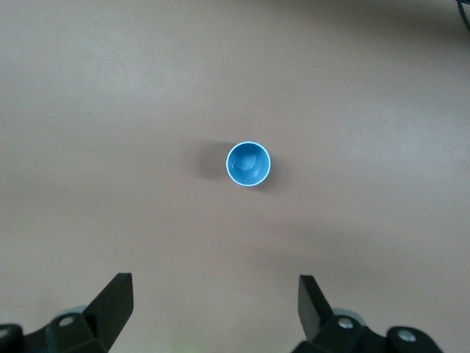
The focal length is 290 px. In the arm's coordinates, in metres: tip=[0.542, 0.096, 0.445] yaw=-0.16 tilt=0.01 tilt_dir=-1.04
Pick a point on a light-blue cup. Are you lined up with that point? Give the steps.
Light-blue cup: at (248, 159)
Spot straight below the gripper: (228, 179)
Error right in the image ≈ 0.044 m
Error up in the image ≈ 0.042 m
Image right, in the arm's axes = (cos(yaw), sin(yaw)) = (cos(-0.16), sin(-0.16)) = (0.987, -0.159)
Image up, in the arm's axes = (-sin(yaw), cos(yaw)) = (0.159, 0.987)
Move = error right × image right + error up × image up = 0.044 × (0.987, -0.159) + 0.042 × (0.159, 0.987) = (0.050, 0.034) m
Goal = tip + move = (0.542, 0.096) + (0.050, 0.034) = (0.592, 0.130) m
Length of the move = √(0.050² + 0.034²) = 0.060 m
Lined up (within 0.02 m)? 0.060 ≥ 0.02, so no
